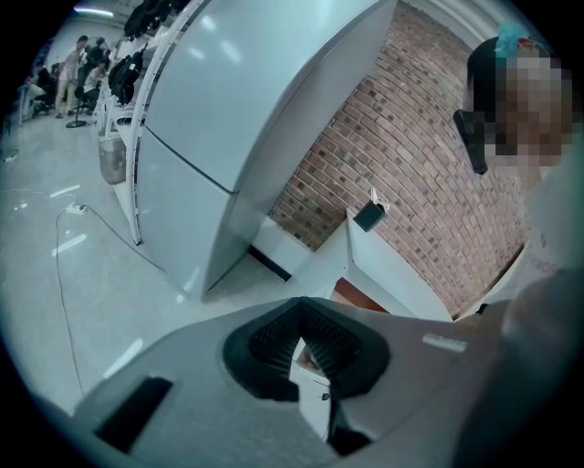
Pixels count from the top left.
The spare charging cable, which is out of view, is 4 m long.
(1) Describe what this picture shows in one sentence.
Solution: A fisheye view from a gripper shows a large pale cabinet-like unit beside a brick-patterned wall, a small dark item on a white surface, a person with a blurred face at the right, and people in a bright room in the background.
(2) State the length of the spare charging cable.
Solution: 4 m
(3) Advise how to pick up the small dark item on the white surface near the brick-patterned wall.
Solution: Grip it gently by its sides.
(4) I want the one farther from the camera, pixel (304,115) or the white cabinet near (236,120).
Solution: pixel (304,115)
